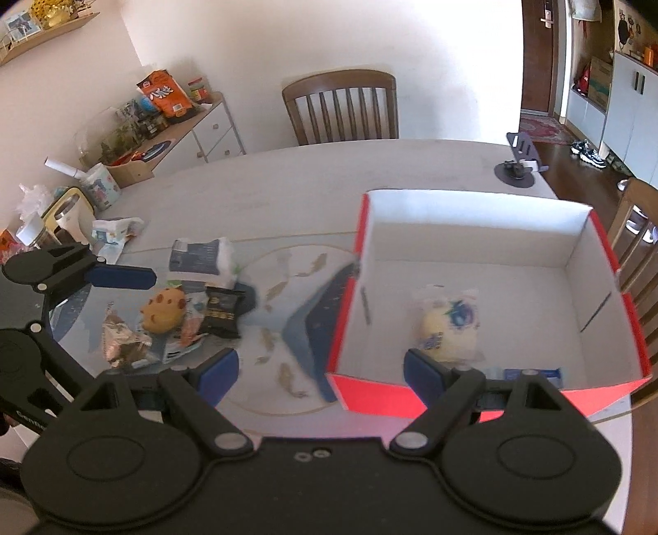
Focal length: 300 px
**Question:** What is the distance between the camera and the spot at <492, 129>? Use a full sentence.
**Answer:** From where the picture was taken, the spot at <492, 129> is about 1.061m away.

**Question:** What is the distance between the camera and the spot at <358, 250>? Use a full sentence.
**Answer:** From where the picture was taken, the spot at <358, 250> is about 0.277m away.

**Question:** What is the distance between the camera and the spot at <162, 139>? Use a full sentence.
**Answer:** From where the picture was taken, the spot at <162, 139> is about 0.944m away.

